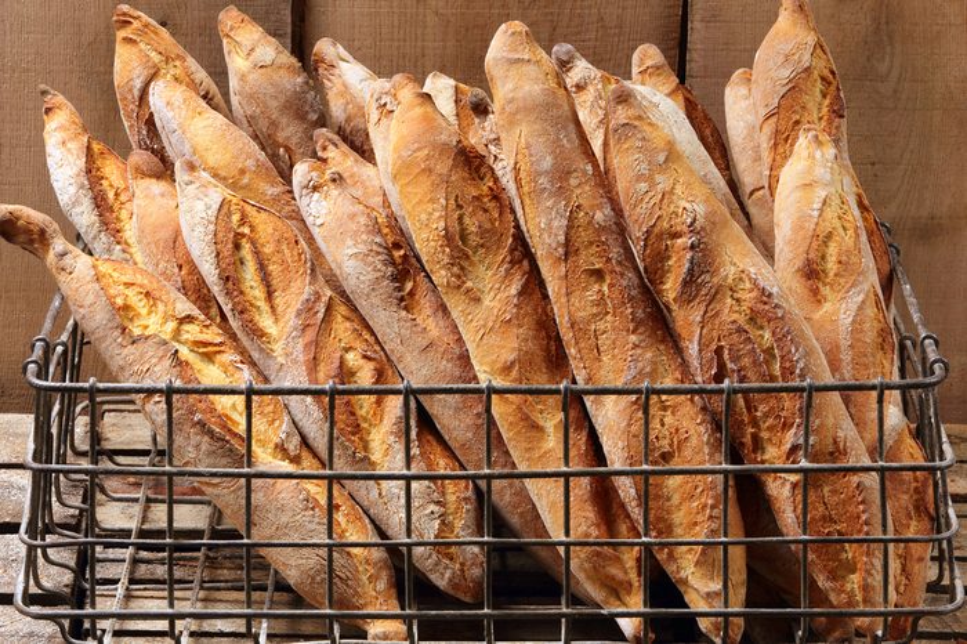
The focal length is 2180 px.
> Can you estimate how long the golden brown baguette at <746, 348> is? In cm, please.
Approx. 38 centimeters
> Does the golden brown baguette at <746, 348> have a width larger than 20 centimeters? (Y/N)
N
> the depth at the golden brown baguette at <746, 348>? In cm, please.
Approx. 138 centimeters
